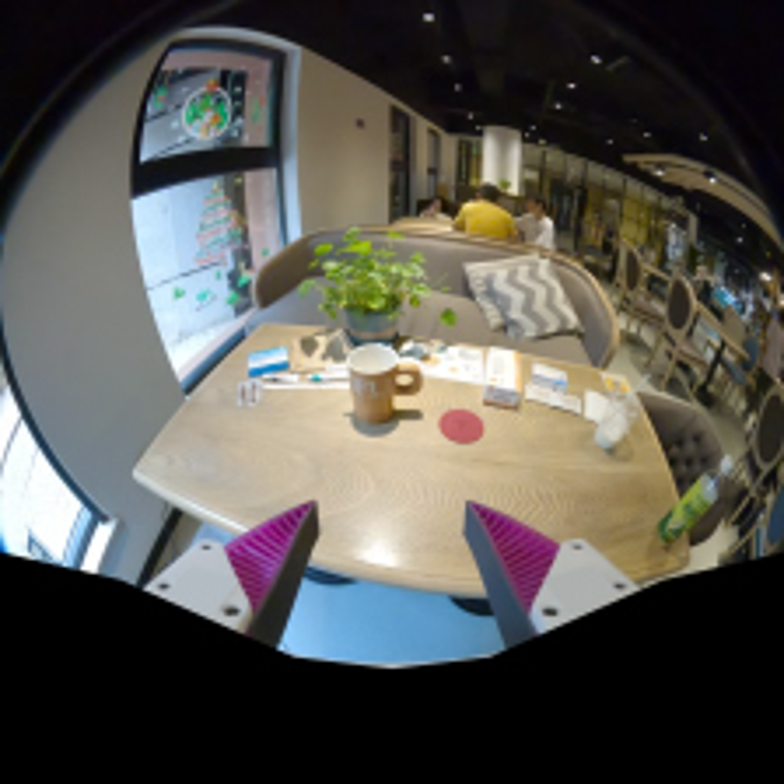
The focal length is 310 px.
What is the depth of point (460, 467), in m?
0.508
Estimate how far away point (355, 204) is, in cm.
241.7
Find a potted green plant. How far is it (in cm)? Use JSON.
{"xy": [365, 281], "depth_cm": 66.2}
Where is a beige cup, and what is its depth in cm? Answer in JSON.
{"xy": [372, 369], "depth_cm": 54.3}
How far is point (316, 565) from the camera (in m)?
0.376
